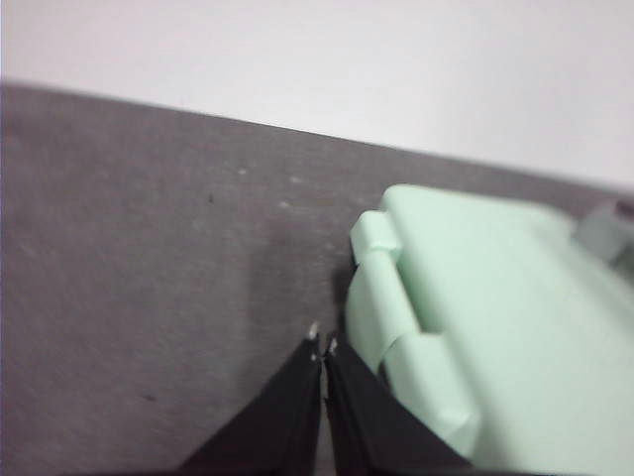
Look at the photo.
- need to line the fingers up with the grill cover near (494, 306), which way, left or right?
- Right
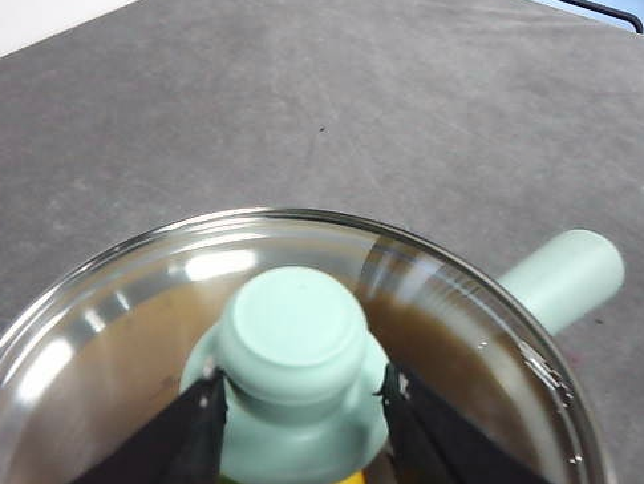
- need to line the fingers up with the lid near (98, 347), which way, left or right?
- Left
